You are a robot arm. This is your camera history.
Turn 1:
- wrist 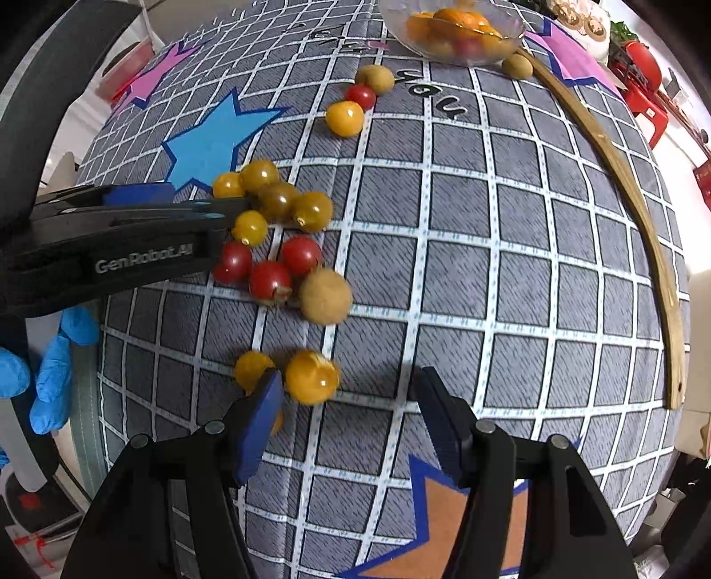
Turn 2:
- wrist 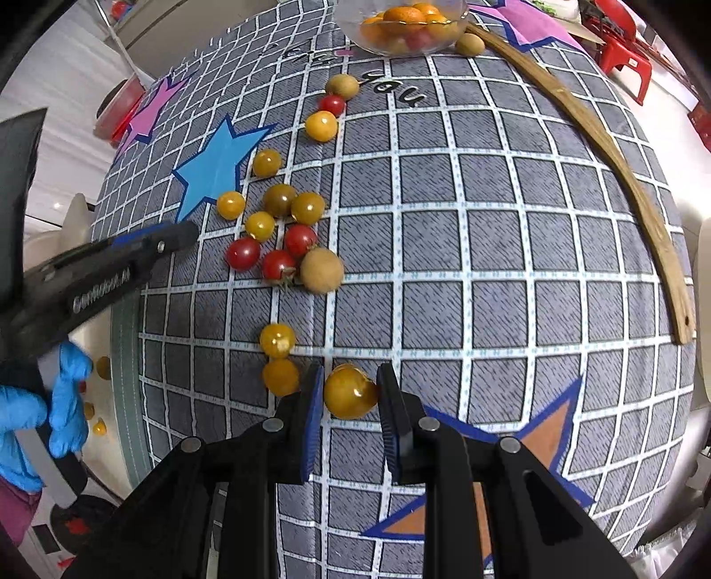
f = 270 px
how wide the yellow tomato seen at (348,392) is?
2.1 centimetres
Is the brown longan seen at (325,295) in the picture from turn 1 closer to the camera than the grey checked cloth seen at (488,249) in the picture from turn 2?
Yes
